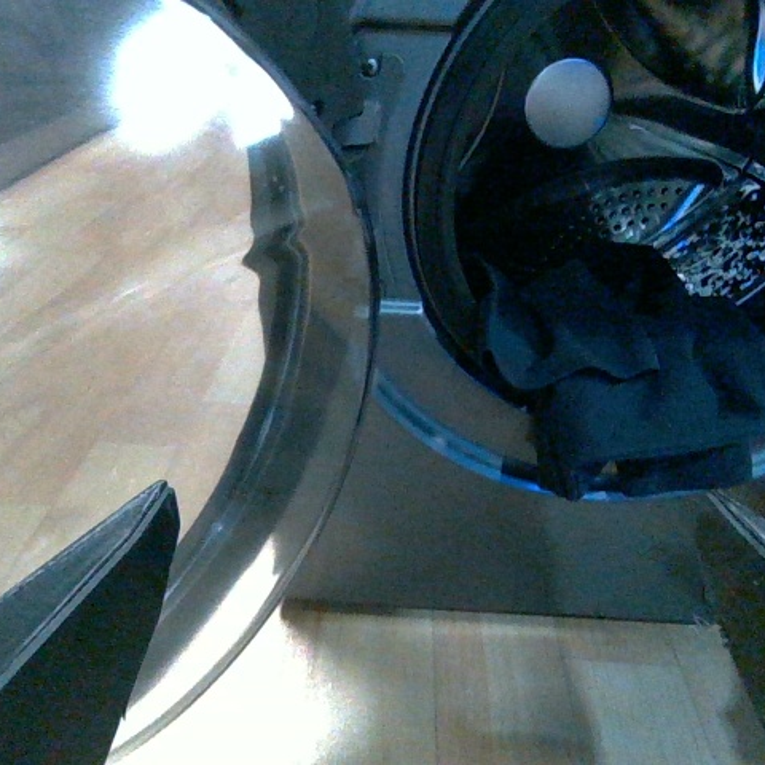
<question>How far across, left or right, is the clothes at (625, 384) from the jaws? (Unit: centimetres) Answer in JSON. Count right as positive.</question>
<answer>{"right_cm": 18.7}</answer>
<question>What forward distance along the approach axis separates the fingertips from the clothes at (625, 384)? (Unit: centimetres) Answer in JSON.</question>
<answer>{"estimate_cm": 34.9}</answer>
